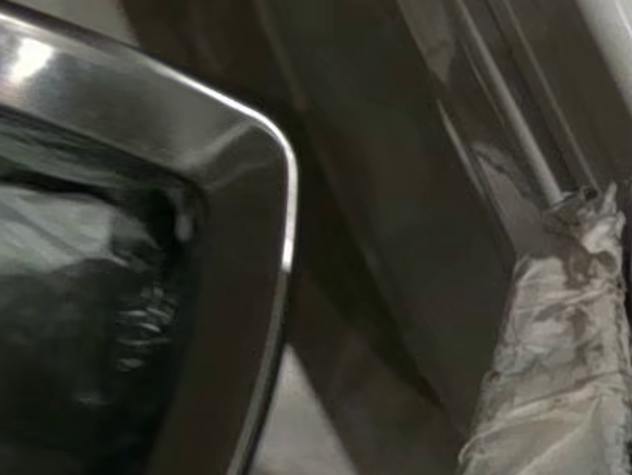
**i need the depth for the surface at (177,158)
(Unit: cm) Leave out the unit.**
34.4

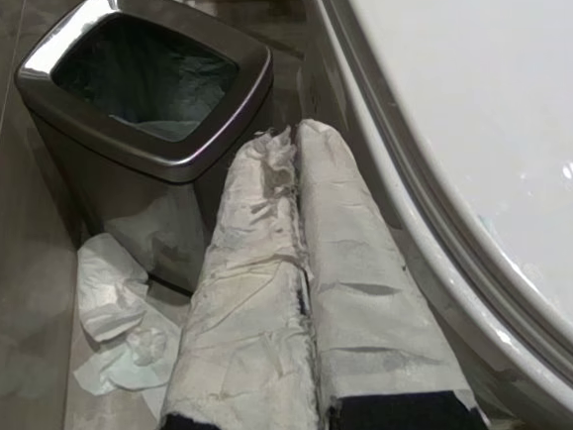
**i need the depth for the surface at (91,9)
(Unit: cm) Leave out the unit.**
64.7

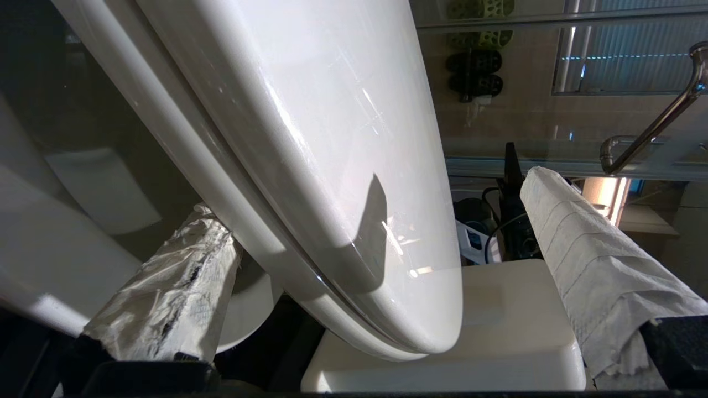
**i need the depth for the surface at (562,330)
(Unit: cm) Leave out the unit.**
30.7

